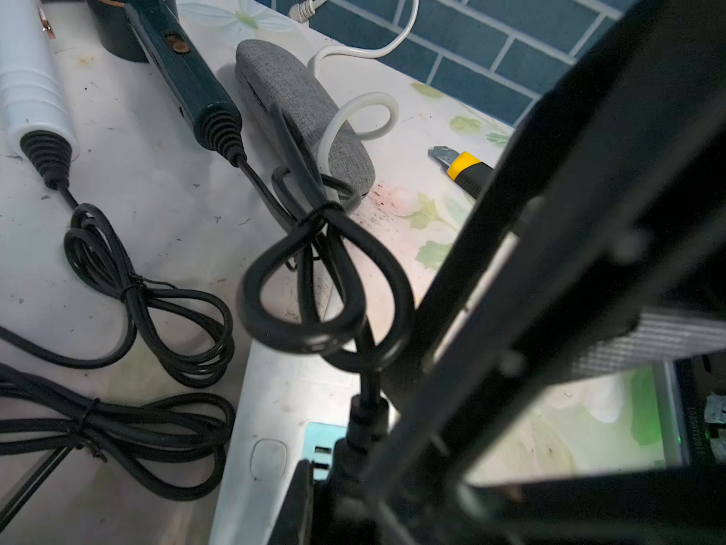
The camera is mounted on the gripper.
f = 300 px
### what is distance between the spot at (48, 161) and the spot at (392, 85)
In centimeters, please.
~30 centimeters

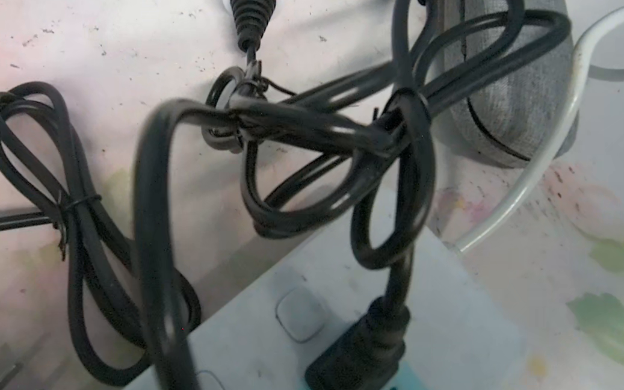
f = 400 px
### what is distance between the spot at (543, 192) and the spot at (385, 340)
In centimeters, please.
~15 centimeters

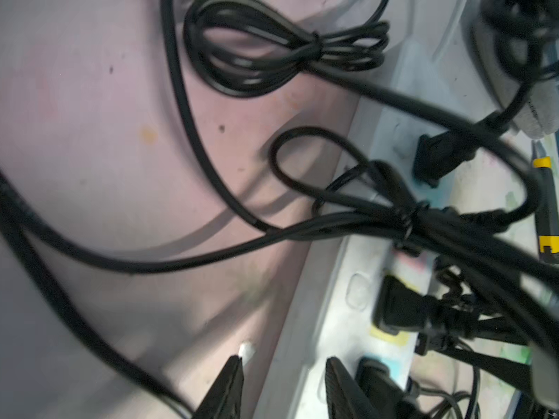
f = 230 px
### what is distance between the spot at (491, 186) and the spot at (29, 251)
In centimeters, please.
~35 centimeters

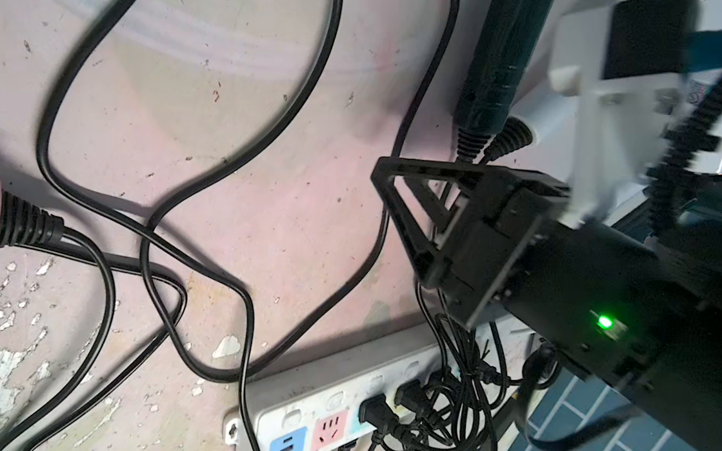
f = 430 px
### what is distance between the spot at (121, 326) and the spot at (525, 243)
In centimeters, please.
~22 centimeters

